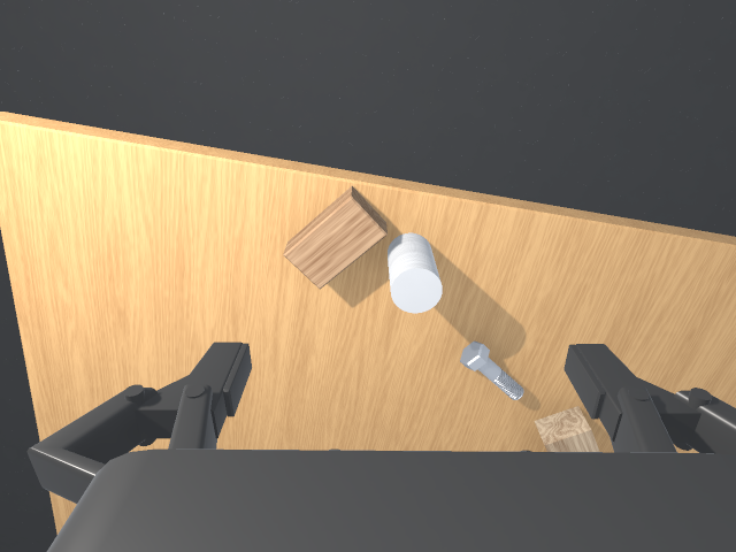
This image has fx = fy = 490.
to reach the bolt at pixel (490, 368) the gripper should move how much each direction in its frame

Looks like 10.1 centimetres right, 19.8 centimetres down and 25.8 centimetres forward.

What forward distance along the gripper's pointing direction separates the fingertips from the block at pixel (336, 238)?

24.2 centimetres more.

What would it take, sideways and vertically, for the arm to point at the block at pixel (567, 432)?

18.5 centimetres right and 27.3 centimetres down, then it's aligned.

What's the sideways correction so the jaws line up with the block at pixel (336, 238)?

From here, 4.0 centimetres left.

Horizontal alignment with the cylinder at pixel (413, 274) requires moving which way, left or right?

From what I can see, right.

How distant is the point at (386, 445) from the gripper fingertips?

That's about 42.3 centimetres.

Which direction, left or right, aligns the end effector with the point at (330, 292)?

From what I can see, left.

